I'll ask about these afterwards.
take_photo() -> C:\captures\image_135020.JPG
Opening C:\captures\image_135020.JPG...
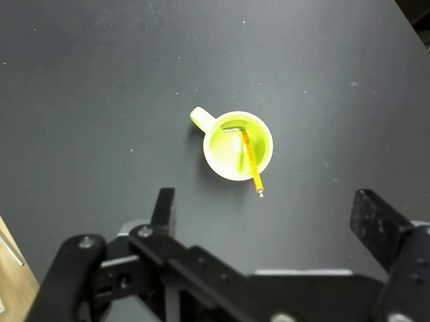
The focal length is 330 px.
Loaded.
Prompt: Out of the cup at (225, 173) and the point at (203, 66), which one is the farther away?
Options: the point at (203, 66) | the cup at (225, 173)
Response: the point at (203, 66)

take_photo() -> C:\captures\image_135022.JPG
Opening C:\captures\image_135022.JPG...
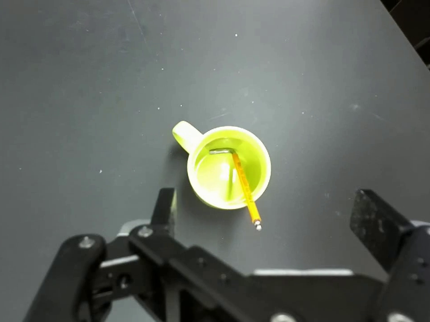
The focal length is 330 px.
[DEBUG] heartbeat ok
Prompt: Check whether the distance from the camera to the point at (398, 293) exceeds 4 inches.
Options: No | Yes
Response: No

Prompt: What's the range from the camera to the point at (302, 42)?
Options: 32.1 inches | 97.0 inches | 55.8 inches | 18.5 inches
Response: 18.5 inches

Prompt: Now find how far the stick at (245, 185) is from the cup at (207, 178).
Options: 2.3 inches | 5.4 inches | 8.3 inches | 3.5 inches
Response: 3.5 inches

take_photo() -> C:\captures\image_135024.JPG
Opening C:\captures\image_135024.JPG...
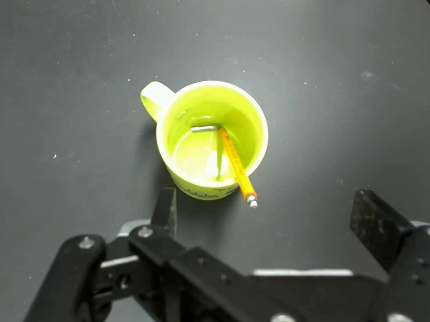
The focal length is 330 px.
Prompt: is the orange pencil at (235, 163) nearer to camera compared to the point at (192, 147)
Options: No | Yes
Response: Yes

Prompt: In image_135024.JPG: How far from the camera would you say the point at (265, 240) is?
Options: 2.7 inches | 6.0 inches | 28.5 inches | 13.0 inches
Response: 13.0 inches

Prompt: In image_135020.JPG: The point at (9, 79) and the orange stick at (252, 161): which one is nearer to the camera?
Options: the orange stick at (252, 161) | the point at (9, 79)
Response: the orange stick at (252, 161)

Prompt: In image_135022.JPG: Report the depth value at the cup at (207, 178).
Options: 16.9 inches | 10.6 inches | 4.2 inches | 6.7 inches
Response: 16.9 inches

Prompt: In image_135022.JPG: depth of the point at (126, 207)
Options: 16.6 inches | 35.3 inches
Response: 16.6 inches

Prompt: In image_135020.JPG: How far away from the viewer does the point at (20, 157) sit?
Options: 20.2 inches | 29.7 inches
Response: 20.2 inches

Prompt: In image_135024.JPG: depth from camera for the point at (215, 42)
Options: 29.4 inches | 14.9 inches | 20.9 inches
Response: 14.9 inches

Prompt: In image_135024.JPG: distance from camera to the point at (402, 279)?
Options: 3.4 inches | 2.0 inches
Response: 3.4 inches

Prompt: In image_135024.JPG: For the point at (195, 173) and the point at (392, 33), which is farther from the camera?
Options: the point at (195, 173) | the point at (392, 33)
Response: the point at (392, 33)

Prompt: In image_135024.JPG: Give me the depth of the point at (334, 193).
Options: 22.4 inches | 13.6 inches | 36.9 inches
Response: 13.6 inches

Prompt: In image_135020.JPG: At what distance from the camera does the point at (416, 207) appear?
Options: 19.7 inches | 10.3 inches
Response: 19.7 inches

